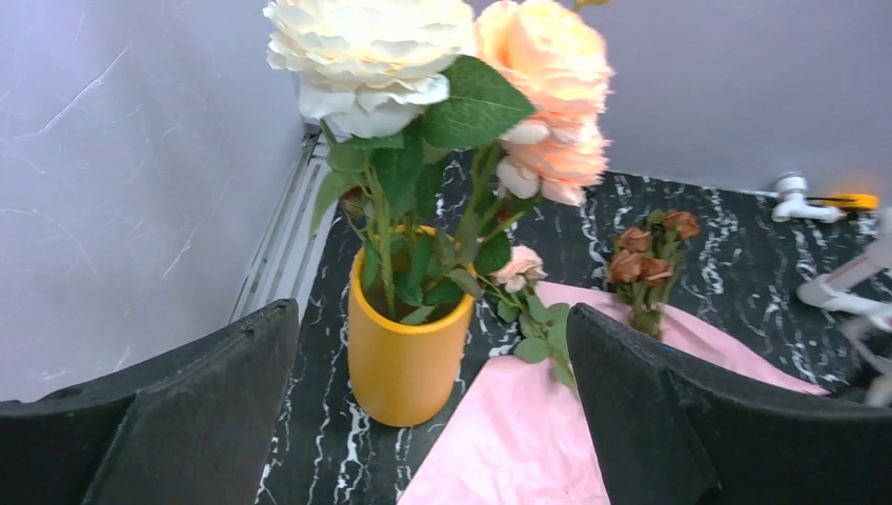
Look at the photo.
<question>If this scene were split into depth-ordered layers for compositing, would the layer for the yellow vase sit above the layer for the long-stemmed peach artificial rose at x=540, y=44?</question>
<answer>no</answer>
<question>To focus on the long-stemmed peach artificial rose at x=540, y=44 instead of the yellow vase, should a photographer set the lens nearer or farther?</question>
<answer>nearer</answer>
<question>Which of the green leaf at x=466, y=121 or the long-stemmed peach artificial rose at x=540, y=44 sits with a smaller gap to the image's lower border?</question>
<answer>the green leaf</answer>
<question>The arm nudges the long-stemmed peach artificial rose at x=540, y=44 directly toward the yellow vase. In which image direction does the long-stemmed peach artificial rose at x=540, y=44 move, left or right?</question>
<answer>left</answer>
<question>If you scatter-plot the objects' pixel coordinates on matplotlib's default y-up axes without inverting them, which of the yellow vase or the green leaf is plotted higher?</question>
<answer>the yellow vase</answer>
<question>To shrink the gap between the yellow vase and the long-stemmed peach artificial rose at x=540, y=44, which way in the picture should the yellow vase be slid, right or left?</question>
<answer>right</answer>
